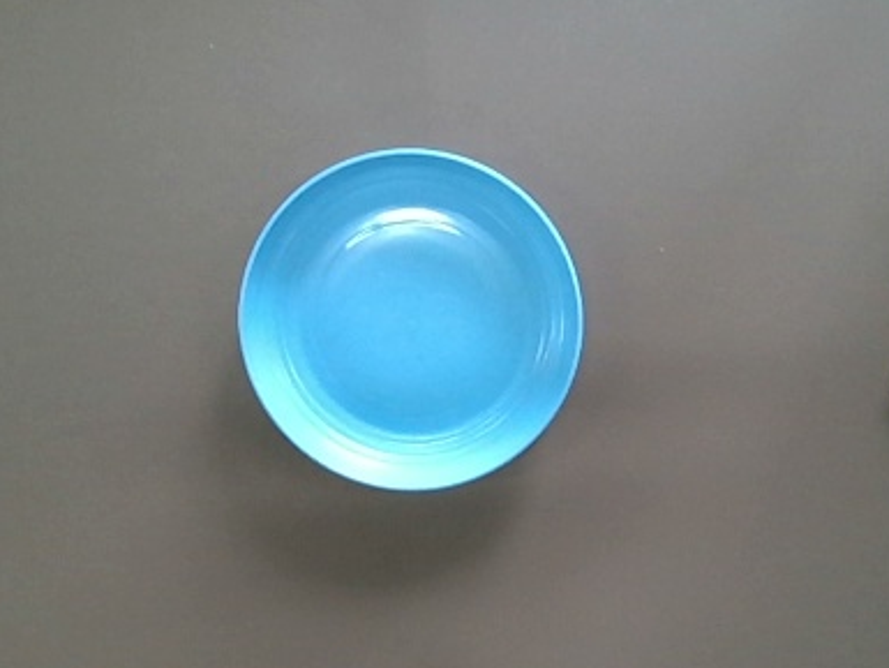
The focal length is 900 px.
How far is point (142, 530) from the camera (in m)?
0.560
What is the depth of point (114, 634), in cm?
57.1
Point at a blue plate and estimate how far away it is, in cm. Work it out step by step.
Pixel: (409, 303)
Edges: (241, 318), (583, 318)
Apparent size = 583 - 241 = 342 px
Actual size ≈ 19.6 cm
Distance = focal length · actual size / apparent size = 900 · 19.6 / 342 = 51.6 cm
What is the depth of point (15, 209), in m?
0.527
